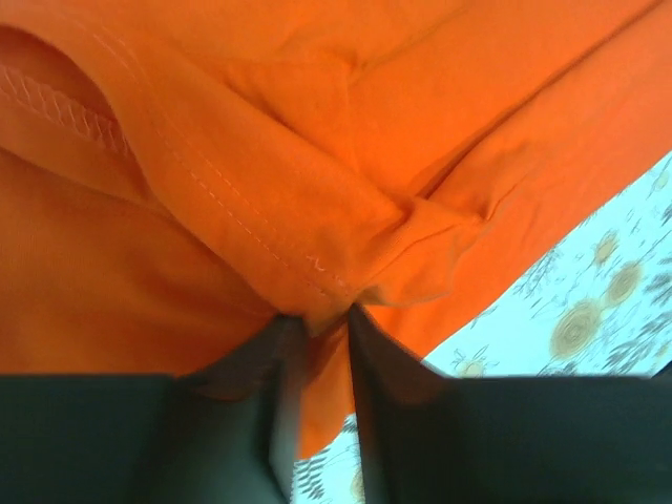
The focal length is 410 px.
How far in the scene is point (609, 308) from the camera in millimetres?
257

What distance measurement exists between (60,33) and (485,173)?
0.472ft

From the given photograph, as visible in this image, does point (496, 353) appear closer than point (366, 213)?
No

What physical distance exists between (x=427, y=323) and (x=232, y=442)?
0.149 metres

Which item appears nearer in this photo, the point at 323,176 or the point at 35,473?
the point at 35,473

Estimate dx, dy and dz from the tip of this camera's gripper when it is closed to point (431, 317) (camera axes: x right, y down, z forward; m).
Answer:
(0.048, 0.010, 0.036)

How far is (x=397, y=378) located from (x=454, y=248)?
0.084m

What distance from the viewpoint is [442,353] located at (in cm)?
21.4

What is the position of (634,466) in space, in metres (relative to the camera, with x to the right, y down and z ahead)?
(0.022, 0.015, 0.029)

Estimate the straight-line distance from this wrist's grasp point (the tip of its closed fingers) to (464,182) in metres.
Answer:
0.073

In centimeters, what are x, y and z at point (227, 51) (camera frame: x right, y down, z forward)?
(-2.9, -5.9, 11.9)

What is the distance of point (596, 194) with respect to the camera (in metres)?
0.200

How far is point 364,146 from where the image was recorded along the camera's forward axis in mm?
150

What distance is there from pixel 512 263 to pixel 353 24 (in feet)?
0.423

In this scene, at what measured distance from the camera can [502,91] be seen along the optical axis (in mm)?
166

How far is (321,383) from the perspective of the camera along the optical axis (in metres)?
0.143

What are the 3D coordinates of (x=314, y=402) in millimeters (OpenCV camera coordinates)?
(-5, 52, 146)

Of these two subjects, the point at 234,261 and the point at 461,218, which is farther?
the point at 461,218

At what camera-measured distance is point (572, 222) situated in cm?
20.1

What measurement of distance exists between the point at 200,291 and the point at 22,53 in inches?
3.06

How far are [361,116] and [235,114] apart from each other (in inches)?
1.94

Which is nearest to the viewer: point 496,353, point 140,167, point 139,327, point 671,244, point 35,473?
point 35,473

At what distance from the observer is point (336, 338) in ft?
0.458

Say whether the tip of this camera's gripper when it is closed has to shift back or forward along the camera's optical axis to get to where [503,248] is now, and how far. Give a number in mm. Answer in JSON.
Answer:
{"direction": "forward", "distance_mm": 41}

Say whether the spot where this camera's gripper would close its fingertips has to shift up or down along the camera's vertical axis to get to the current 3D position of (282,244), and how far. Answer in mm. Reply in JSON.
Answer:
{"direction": "up", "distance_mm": 22}

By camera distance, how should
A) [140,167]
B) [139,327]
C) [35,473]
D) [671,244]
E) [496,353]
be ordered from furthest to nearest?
[671,244], [496,353], [139,327], [140,167], [35,473]

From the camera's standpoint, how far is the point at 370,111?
5.82 inches
